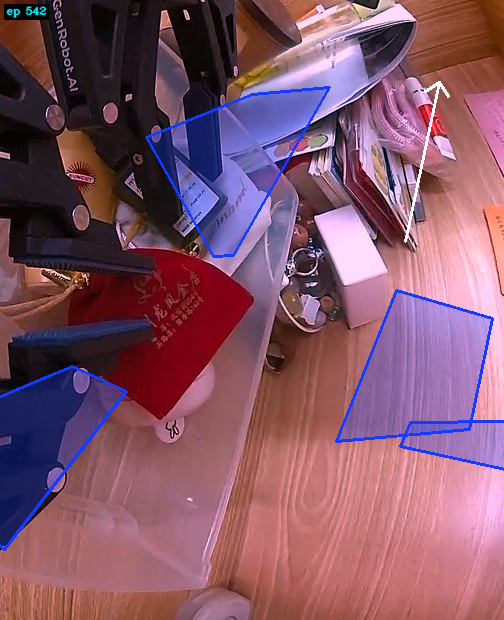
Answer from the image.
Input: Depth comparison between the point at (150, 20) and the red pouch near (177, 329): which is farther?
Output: red pouch near (177, 329)
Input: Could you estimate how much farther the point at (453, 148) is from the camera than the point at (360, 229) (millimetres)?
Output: 42
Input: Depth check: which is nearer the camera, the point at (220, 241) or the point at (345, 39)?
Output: point at (220, 241)
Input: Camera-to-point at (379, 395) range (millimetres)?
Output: 240
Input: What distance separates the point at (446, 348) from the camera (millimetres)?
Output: 221
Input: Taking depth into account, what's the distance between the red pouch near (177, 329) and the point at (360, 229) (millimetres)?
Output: 162
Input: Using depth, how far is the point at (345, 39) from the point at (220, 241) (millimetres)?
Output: 281
